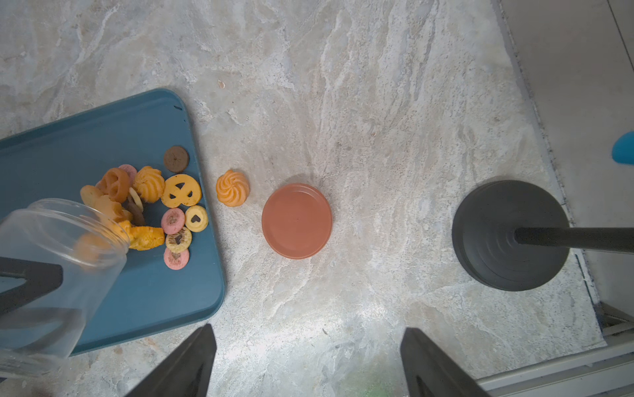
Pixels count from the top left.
Query: How far back is point (57,192) relative to point (484,261), as seen by the camera (cm)?
Result: 4.8
Query: Would you say the reddish-brown lid at (297,220) sits under 59 cm away from the camera?
Result: Yep
Query: distance camera the cookies at (165,202)
Use cm.
Result: 26.9
